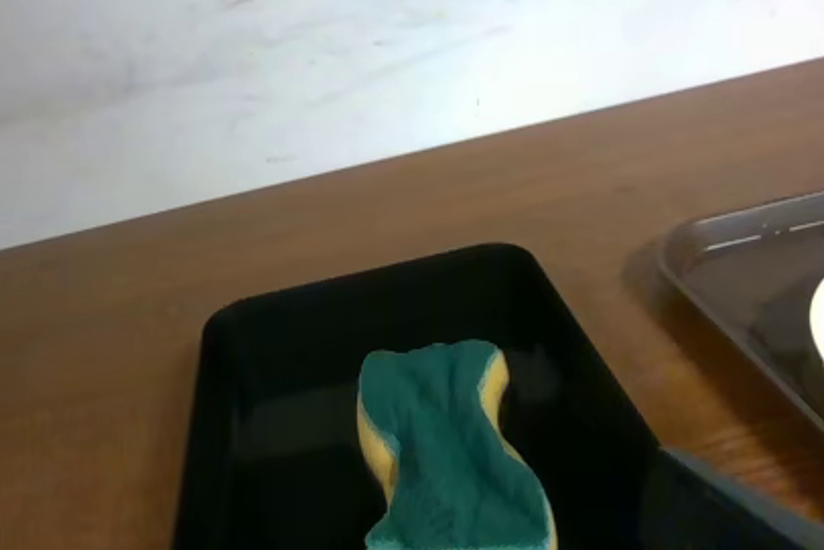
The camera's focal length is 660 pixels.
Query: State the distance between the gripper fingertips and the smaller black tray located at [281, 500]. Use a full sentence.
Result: From the fingertips, the distance to the smaller black tray located at [281, 500] comes to 23.0 centimeters.
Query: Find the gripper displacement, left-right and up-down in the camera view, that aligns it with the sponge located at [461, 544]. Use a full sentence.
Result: Pointing the fingers straight at the sponge calls for a shift of 5.0 centimeters right and 11.9 centimeters down.
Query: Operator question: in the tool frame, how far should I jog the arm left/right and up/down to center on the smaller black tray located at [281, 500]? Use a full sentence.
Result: To center the smaller black tray located at [281, 500] on the tool axis, the gripper moves 1.8 centimeters left and 16.7 centimeters down.
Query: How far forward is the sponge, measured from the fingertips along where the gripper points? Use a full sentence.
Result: The approach depth from the fingertips to the sponge is about 9.1 centimeters.
